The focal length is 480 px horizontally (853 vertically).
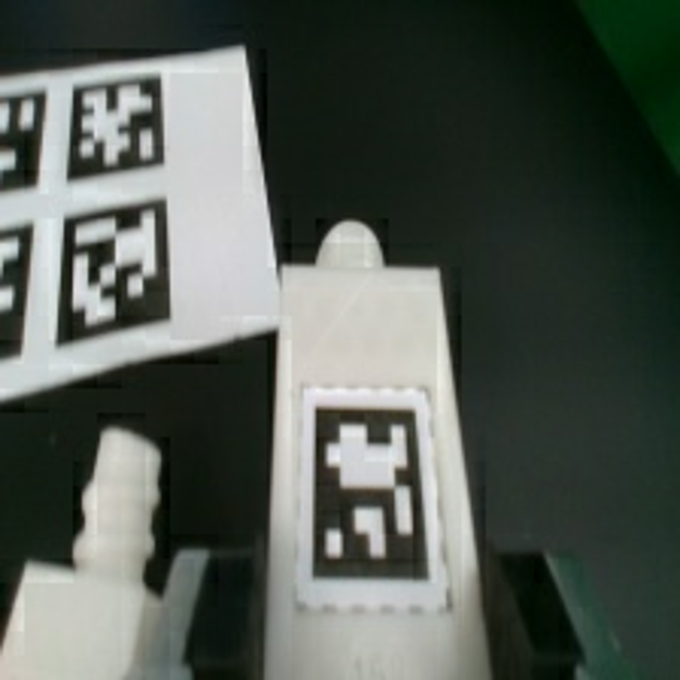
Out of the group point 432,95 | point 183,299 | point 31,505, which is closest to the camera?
point 31,505

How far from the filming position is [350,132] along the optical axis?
0.958ft

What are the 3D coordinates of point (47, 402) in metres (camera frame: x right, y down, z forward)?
(-0.125, 0.016, 0.202)

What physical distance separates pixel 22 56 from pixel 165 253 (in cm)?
13.6

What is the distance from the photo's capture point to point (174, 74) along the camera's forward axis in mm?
297

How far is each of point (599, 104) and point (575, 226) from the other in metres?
0.083

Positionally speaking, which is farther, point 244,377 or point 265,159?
point 265,159

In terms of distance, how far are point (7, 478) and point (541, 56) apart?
0.346 m

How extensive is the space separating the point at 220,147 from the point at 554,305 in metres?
0.190

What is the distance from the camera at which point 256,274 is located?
0.241 meters

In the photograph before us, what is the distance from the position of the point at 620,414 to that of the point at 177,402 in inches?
8.07

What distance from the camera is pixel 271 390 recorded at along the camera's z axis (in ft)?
0.707

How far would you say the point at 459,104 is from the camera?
0.313 metres

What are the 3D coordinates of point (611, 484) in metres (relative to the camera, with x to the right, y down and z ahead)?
(0.118, 0.037, 0.214)

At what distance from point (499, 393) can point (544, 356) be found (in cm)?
3.0

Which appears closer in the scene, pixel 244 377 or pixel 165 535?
pixel 165 535

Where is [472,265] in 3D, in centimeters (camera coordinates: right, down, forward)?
(6.8, -2.1, 25.8)

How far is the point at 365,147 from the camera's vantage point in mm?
288

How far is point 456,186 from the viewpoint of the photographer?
281 millimetres

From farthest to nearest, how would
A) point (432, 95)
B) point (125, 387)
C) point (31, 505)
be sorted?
point (432, 95), point (125, 387), point (31, 505)

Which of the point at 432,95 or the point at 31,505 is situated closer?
the point at 31,505

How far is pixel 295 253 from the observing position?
9.81 inches

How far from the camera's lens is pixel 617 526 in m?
0.206
